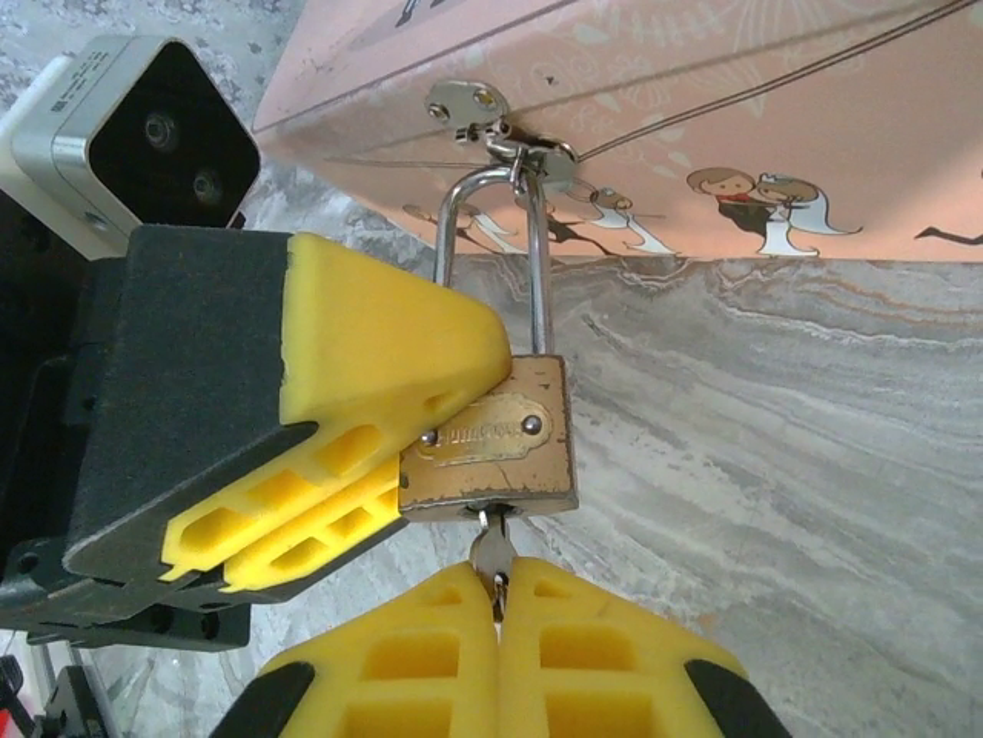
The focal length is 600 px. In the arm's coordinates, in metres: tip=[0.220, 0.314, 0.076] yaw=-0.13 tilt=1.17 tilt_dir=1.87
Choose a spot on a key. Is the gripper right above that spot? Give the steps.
Key: pixel (492, 551)
Going straight down, the gripper lands at: (692, 631)
Offset right in the image ≈ 0.003 m
Offset up in the image ≈ 0.005 m
Image right, in the arm's axes = (cos(yaw), sin(yaw)) = (cos(-0.13), sin(-0.13)) = (0.992, -0.130)
Image up, in the arm's axes = (-sin(yaw), cos(yaw)) = (0.130, 0.992)
Move = offset right × image right + offset up × image up = 0.003 × (0.992, -0.130) + 0.005 × (0.130, 0.992) = (0.004, 0.005) m
Target = tip + move = (0.220, 0.314) + (0.004, 0.005) = (0.224, 0.319) m
Length of the move = √(0.004² + 0.005²) = 0.006 m
Lined up (within 0.02 m)? 0.006 < 0.02, so yes
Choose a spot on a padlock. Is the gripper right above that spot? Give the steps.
Padlock: pixel (495, 438)
Going straight down, the gripper lands at: (692, 631)
Offset right in the image ≈ 0.005 m (as if seen from straight overhead; perspective puts the point's pixel left of the landing spot)
Offset up in the image ≈ 0.023 m
Image right, in the arm's axes = (cos(yaw), sin(yaw)) = (cos(-0.13), sin(-0.13)) = (0.992, -0.130)
Image up, in the arm's axes = (-sin(yaw), cos(yaw)) = (0.130, 0.992)
Move = offset right × image right + offset up × image up = 0.005 × (0.992, -0.130) + 0.023 × (0.130, 0.992) = (0.008, 0.022) m
Target = tip + move = (0.220, 0.314) + (0.008, 0.022) = (0.228, 0.336) m
Length of the move = √(0.008² + 0.022²) = 0.023 m
Lined up (within 0.02 m)? 0.023 ≥ 0.02, so no
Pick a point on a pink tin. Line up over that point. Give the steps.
Pink tin: pixel (738, 93)
Going straight down, the gripper lands at: (692, 631)
Offset right in the image ≈ 0.056 m
Offset up in the image ≈ 0.067 m
Image right, in the arm's axes = (cos(yaw), sin(yaw)) = (cos(-0.13), sin(-0.13)) = (0.992, -0.130)
Image up, in the arm's axes = (-sin(yaw), cos(yaw)) = (0.130, 0.992)
Move = offset right × image right + offset up × image up = 0.056 × (0.992, -0.130) + 0.067 × (0.130, 0.992) = (0.064, 0.059) m
Target = tip + move = (0.220, 0.314) + (0.064, 0.059) = (0.284, 0.373) m
Length of the move = √(0.064² + 0.059²) = 0.087 m
Lined up already (within 0.02 m)? 0.087 ≥ 0.02, so no
